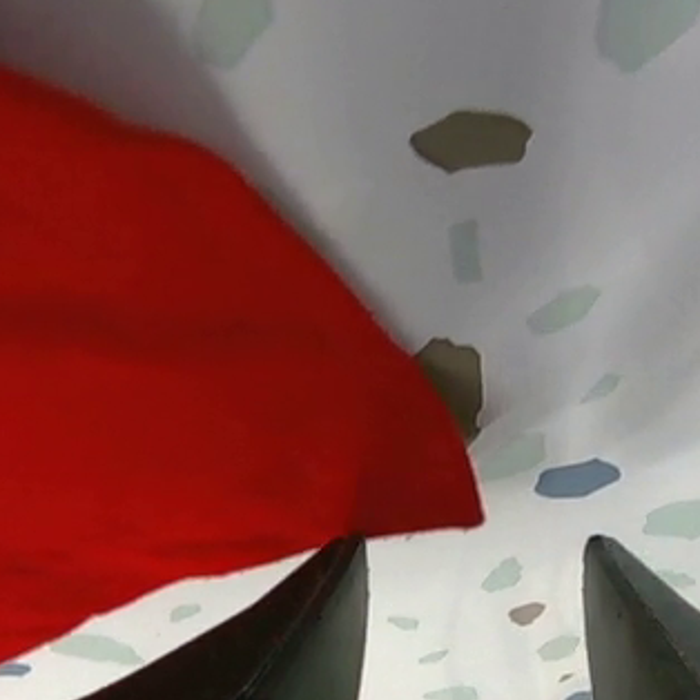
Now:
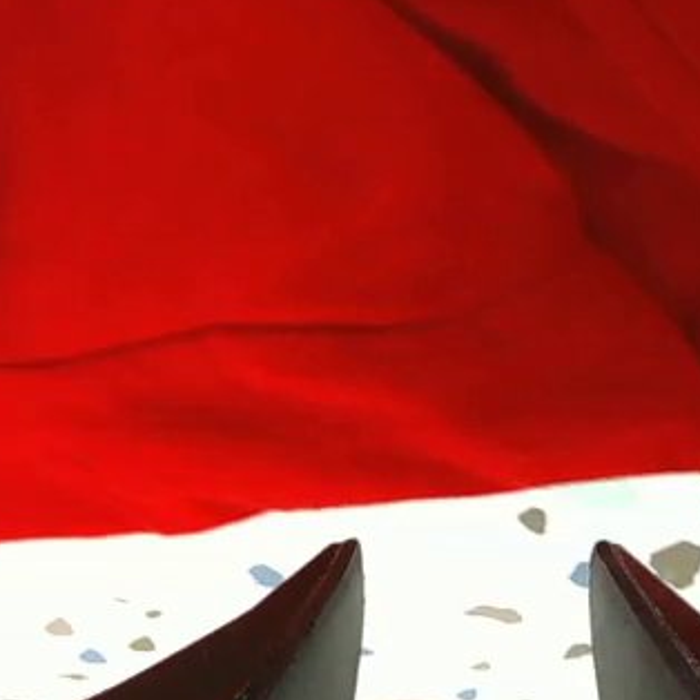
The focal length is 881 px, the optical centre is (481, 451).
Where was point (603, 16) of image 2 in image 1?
out of view
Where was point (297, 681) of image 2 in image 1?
on the gripper
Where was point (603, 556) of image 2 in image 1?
on the gripper
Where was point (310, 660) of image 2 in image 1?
on the gripper
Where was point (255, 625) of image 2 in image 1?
on the gripper
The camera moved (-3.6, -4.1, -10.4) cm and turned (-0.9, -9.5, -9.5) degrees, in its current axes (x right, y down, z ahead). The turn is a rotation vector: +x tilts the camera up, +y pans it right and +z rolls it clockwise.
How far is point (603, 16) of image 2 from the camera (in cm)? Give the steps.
Match in image 1: out of view, so can't triangulate
Depth by eye ≈ 12.0 cm
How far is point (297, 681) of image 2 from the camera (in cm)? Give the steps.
Match in image 1: it moves with the camera, so can't triangulate
Depth by eye ≈ 9.4 cm
